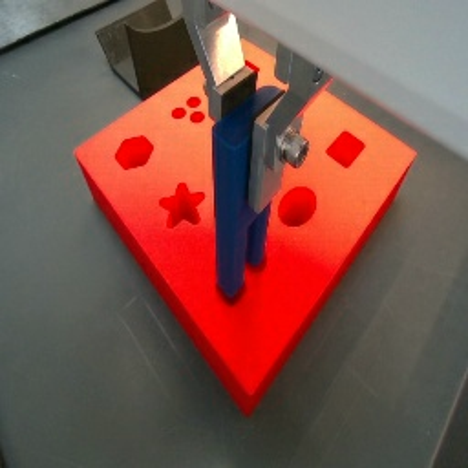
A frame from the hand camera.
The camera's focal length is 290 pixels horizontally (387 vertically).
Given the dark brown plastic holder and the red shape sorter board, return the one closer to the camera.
the red shape sorter board
